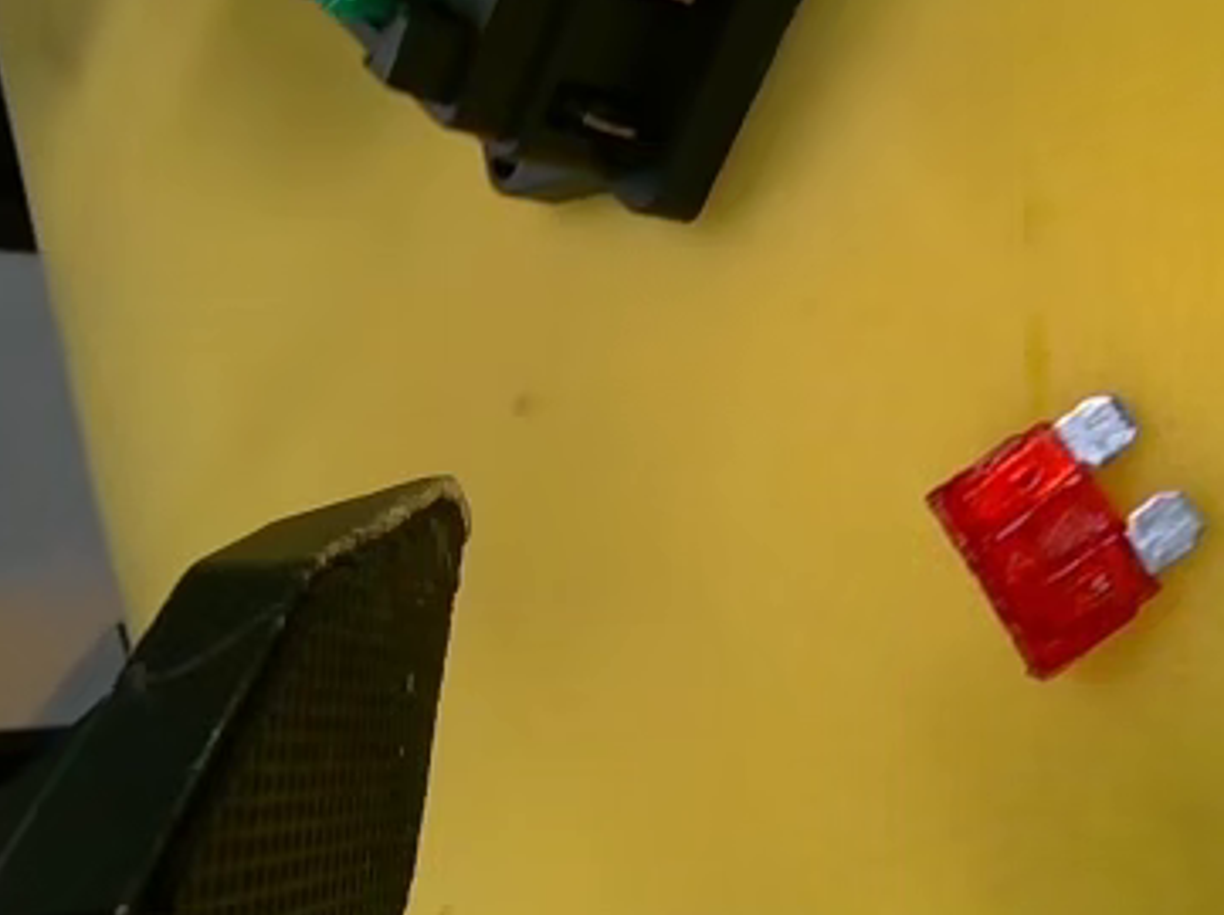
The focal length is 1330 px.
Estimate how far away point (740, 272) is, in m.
0.14
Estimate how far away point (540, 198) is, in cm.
16.2
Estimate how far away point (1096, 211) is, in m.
0.12
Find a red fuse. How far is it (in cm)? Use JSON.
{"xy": [1062, 567], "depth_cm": 10.9}
